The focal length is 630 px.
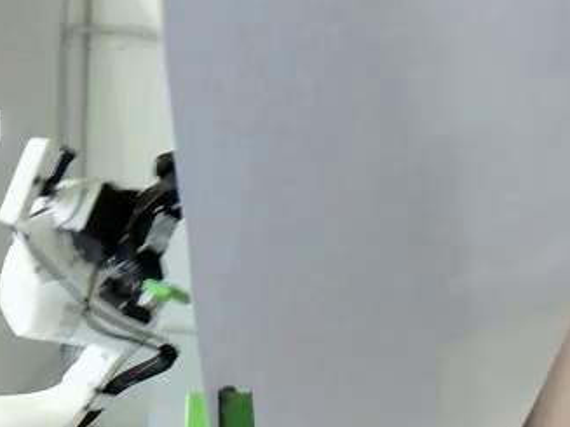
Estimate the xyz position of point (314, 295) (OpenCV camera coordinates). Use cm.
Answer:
(0.7, 2.0, 15.4)

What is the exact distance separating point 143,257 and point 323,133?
1.371 feet

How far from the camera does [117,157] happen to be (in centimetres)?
475.3

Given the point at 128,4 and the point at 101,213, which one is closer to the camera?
the point at 101,213

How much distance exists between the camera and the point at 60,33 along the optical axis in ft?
13.68

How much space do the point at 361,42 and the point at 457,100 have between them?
0.03 m

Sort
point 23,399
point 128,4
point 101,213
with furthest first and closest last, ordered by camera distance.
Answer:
point 128,4 > point 23,399 > point 101,213

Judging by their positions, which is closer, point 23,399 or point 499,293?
point 499,293

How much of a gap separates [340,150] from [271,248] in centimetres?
2.7

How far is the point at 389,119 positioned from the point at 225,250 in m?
0.05

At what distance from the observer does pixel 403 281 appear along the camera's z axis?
16.2 centimetres

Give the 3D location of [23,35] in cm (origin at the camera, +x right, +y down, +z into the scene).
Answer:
(-159.7, -112.2, 355.5)

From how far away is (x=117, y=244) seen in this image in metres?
0.54

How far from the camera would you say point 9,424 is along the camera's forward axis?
69.3 centimetres

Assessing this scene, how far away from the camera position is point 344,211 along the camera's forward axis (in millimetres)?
148

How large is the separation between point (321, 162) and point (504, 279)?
7.4cm

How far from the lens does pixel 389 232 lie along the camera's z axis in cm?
15.5

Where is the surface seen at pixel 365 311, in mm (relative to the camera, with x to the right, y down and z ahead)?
(21, 25, 161)

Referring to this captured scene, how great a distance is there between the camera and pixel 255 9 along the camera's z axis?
4.93 inches

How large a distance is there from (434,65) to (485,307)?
0.07 meters

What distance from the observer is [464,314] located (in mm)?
175

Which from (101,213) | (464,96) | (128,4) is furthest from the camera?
(128,4)

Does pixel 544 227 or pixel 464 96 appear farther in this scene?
pixel 544 227
